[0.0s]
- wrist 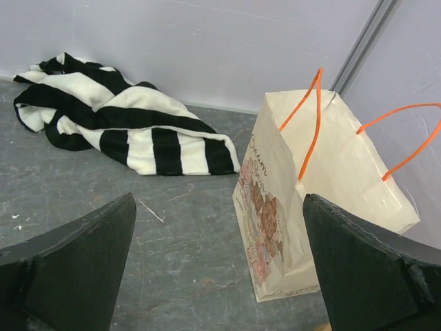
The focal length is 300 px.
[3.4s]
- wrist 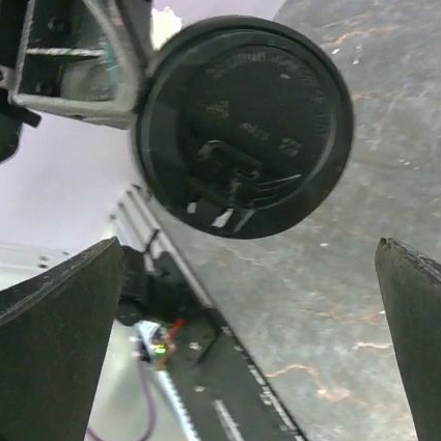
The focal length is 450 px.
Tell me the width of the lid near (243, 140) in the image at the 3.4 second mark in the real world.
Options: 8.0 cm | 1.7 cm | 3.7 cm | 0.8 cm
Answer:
8.0 cm
